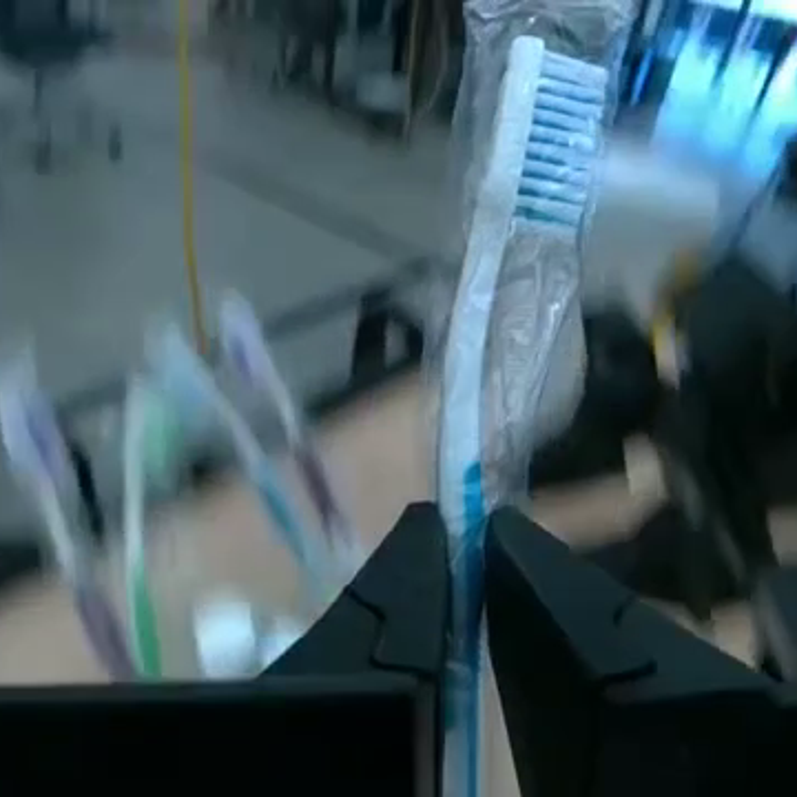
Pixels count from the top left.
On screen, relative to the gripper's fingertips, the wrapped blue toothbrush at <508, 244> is higher.
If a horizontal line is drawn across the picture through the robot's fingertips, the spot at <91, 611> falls below it.
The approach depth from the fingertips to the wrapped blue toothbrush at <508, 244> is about 20mm.
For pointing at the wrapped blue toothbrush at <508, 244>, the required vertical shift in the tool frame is up.
